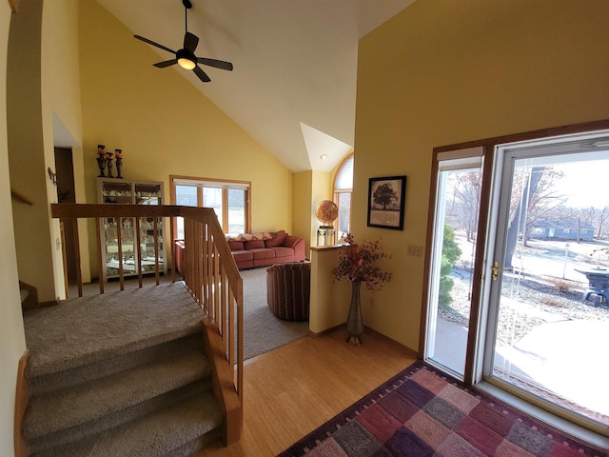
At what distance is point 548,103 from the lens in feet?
5.25

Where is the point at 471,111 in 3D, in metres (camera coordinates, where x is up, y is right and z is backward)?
(0.91, 1.30, -1.96)

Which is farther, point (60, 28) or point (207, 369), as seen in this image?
point (60, 28)

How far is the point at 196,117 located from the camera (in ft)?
17.6

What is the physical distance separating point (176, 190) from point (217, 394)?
4.69 m

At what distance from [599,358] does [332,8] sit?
356 cm

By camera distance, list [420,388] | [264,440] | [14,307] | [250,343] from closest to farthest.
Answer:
[14,307]
[264,440]
[420,388]
[250,343]

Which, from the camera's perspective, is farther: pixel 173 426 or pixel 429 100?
pixel 429 100

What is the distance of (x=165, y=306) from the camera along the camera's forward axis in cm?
219

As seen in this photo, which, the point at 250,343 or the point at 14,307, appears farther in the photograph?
the point at 250,343

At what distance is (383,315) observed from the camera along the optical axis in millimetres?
2748

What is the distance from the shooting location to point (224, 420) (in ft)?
5.11

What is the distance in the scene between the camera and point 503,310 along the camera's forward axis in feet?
6.71

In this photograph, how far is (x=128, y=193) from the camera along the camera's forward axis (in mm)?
4613

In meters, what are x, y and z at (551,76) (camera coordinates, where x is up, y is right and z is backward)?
(0.96, 1.56, -1.58)

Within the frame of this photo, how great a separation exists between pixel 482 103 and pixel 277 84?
2993mm

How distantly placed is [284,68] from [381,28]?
4.82ft

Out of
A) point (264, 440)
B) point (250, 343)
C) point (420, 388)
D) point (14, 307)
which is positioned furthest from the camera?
point (250, 343)

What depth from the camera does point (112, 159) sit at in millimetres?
4531

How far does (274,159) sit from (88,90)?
3735mm

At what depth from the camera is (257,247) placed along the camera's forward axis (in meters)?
5.95

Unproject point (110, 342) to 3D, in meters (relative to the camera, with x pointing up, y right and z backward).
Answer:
(-0.74, -1.25, -1.63)

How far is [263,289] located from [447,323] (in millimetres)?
2771
